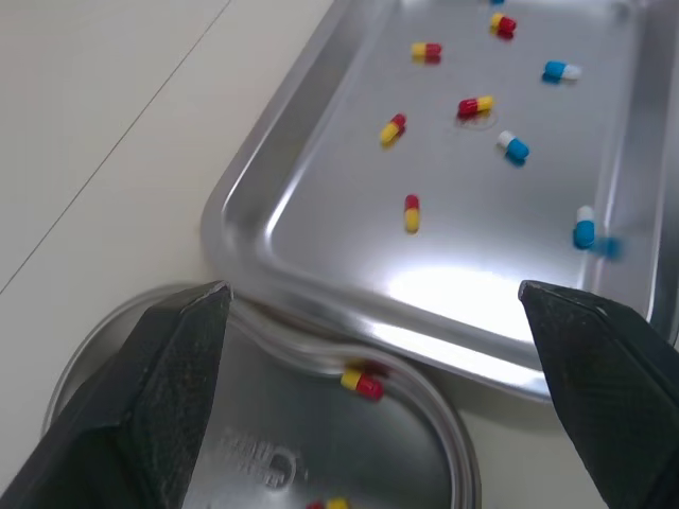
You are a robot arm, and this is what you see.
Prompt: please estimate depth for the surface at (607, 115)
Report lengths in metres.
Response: 0.236 m.

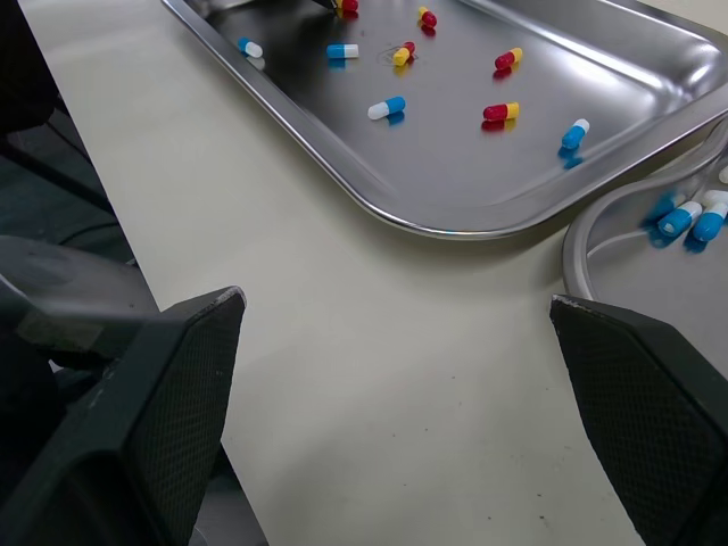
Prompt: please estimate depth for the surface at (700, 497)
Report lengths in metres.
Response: 0.059 m.

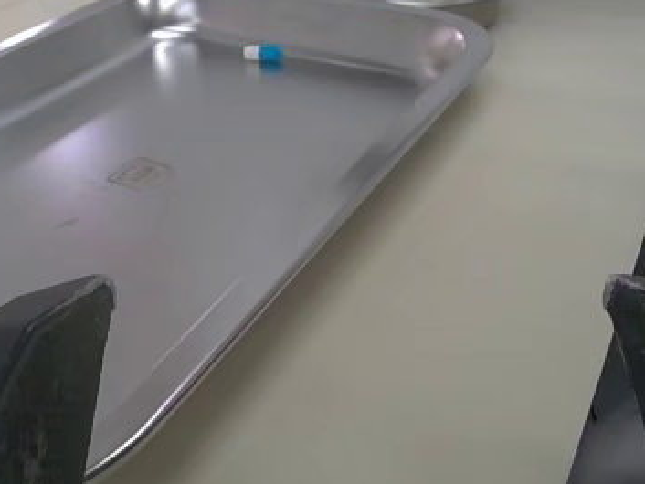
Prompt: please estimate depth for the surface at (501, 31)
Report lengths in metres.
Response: 0.382 m.

